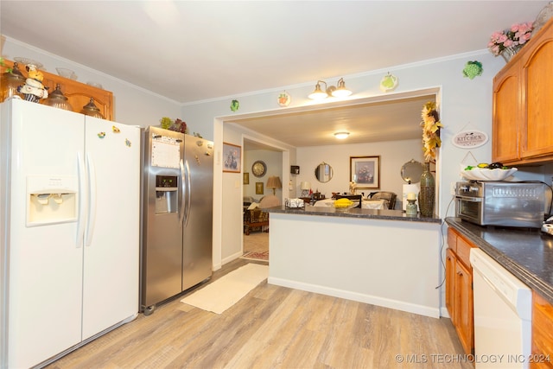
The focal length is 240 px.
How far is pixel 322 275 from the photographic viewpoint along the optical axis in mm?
2707

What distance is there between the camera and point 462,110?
85.3 inches

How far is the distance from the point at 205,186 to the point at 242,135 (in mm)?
1739

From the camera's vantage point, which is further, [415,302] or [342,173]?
[342,173]

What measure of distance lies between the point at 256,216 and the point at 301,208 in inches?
119

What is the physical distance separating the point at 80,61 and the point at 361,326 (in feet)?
11.9

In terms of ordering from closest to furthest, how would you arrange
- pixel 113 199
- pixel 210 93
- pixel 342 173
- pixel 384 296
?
pixel 113 199 → pixel 384 296 → pixel 210 93 → pixel 342 173

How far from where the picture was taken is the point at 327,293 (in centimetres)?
267

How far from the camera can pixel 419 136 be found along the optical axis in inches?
223

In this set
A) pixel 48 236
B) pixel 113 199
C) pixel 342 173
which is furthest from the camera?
pixel 342 173

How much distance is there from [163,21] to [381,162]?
6.06 m

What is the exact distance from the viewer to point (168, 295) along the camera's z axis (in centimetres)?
243

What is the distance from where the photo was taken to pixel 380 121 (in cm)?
426

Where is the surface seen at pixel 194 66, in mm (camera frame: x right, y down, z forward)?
(-829, -1202, 2404)

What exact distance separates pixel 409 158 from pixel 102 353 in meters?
6.77

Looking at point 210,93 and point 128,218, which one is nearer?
point 128,218

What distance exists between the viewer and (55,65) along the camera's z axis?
2.24 m

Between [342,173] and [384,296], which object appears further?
[342,173]

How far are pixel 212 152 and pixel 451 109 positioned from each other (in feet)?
8.40

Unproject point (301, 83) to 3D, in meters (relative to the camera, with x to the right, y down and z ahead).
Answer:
(0.29, -1.20, 2.80)

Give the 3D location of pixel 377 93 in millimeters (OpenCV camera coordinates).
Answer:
(1052, -948, 2475)

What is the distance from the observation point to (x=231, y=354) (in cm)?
173

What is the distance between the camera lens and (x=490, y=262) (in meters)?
1.13
